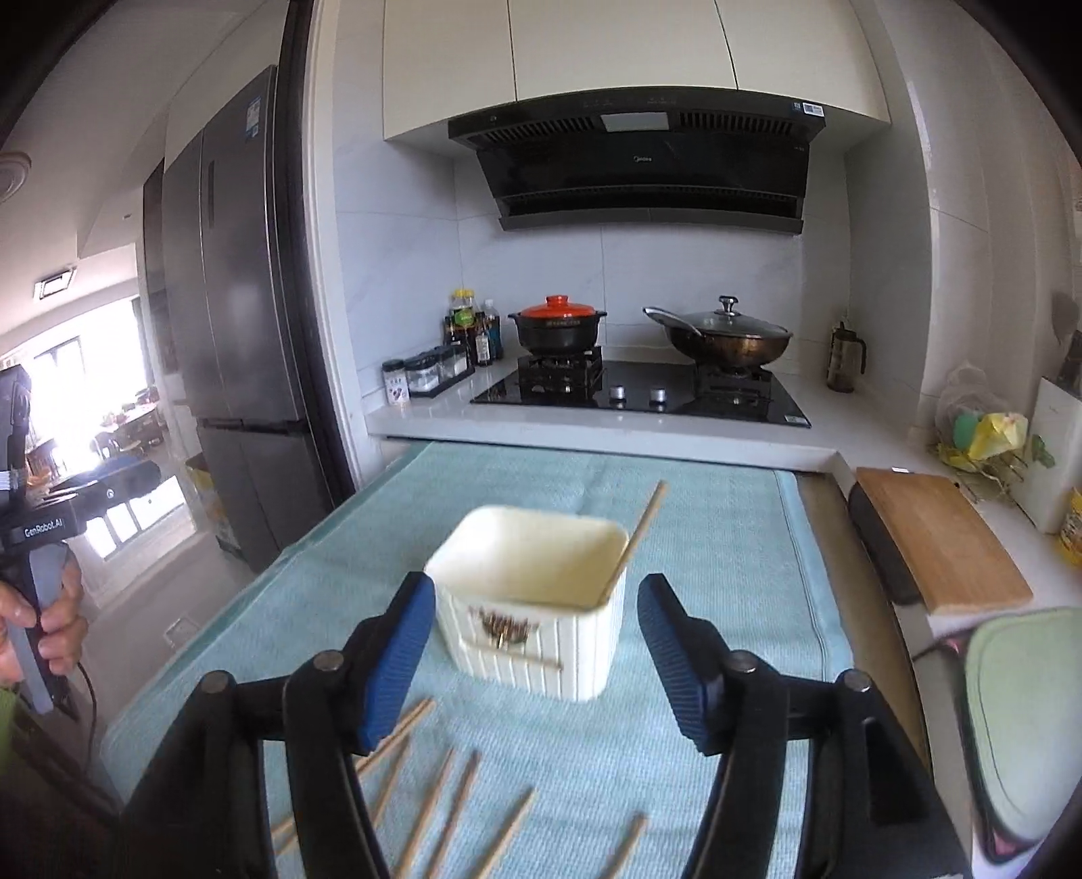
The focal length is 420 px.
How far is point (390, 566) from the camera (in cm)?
54.1
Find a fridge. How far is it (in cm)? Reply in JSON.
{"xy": [245, 352], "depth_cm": 95.0}
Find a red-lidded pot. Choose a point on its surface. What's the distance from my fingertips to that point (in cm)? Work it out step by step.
Where the fingertips would meet: pixel (538, 582), depth ≈ 12.9 cm
Red-lidded pot: pixel (554, 328), depth ≈ 95.5 cm
Forward = object depth − fingertip depth = 95.5 − 12.9 = 82.6 cm
Right of the fingertips ≈ 4.5 cm
Down from the fingertips ≈ -37.1 cm
Straight-line distance = √(forward² + right² + down²) = √(82.6² + 4.5² + (-37.1)²) = 90.7 cm
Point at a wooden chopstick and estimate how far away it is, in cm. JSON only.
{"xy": [475, 758], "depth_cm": 29.4}
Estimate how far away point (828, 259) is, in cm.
88.5
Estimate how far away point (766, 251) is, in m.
0.96
